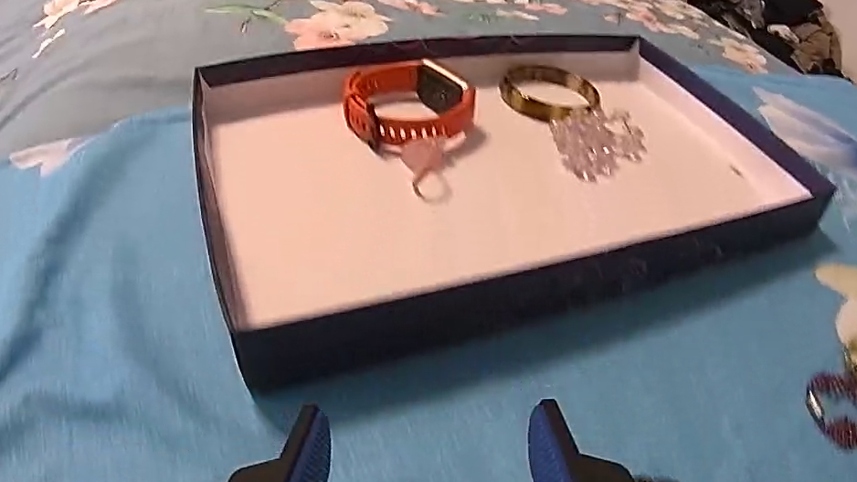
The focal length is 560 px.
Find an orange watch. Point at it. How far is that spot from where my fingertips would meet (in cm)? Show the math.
Where the fingertips would meet: pixel (426, 421), depth ≈ 13.1 cm
Orange watch: pixel (439, 87), depth ≈ 29.2 cm
Ahead = object depth - fingertip depth = 29.2 - 13.1 = 16.1 cm
Right of the fingertips ≈ 0.6 cm
Down from the fingertips ≈ -13.5 cm
Straight-line distance = √(ahead² + right² + down²) = √(16.1² + 0.6² + (-13.5)²) = 21.0 cm
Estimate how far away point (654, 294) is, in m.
0.219
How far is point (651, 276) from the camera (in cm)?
21.3
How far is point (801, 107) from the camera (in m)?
0.392
